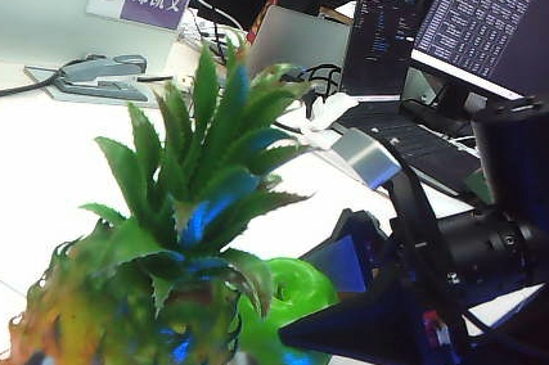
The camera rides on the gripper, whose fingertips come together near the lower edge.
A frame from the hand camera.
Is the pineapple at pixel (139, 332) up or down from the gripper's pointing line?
Down
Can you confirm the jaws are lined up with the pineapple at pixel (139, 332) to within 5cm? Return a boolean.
False
